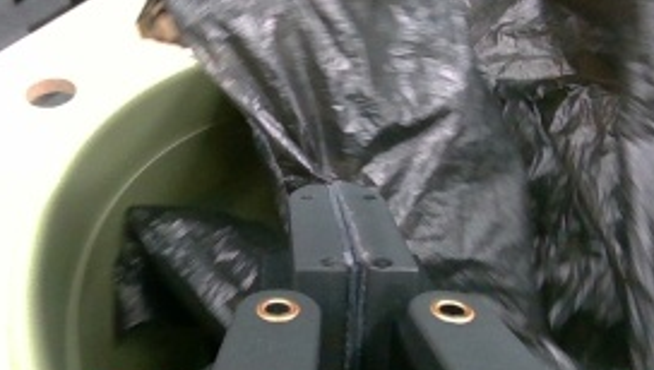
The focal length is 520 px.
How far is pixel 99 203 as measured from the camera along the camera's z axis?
174 millimetres

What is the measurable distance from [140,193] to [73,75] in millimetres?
361

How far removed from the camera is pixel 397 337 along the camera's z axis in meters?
0.077

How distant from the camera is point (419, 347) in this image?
68 millimetres

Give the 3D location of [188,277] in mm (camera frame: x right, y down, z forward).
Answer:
(-45, 30, 166)

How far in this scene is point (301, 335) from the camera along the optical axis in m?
0.065

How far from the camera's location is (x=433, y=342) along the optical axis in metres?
0.065

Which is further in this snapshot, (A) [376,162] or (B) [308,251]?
(A) [376,162]

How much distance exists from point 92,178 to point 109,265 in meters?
0.033

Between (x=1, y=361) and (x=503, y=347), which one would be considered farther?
(x=1, y=361)

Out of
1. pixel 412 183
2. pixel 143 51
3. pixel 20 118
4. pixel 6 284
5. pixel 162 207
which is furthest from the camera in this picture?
pixel 143 51

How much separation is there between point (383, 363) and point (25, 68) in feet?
1.723

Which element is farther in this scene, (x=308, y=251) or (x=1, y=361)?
(x=1, y=361)

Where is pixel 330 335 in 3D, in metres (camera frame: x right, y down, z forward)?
(0.000, 0.024, 0.083)

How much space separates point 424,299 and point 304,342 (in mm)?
20

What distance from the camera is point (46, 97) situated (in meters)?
0.465

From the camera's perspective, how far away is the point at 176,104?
19.9 centimetres

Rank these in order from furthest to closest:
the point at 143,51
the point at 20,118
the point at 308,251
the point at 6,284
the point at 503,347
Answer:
the point at 143,51 → the point at 20,118 → the point at 6,284 → the point at 308,251 → the point at 503,347

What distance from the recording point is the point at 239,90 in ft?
0.563

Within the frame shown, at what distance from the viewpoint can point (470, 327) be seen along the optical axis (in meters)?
0.068

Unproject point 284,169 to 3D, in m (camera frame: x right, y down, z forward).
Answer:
(-0.014, -0.005, 0.165)

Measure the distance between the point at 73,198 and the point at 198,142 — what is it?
0.218 ft
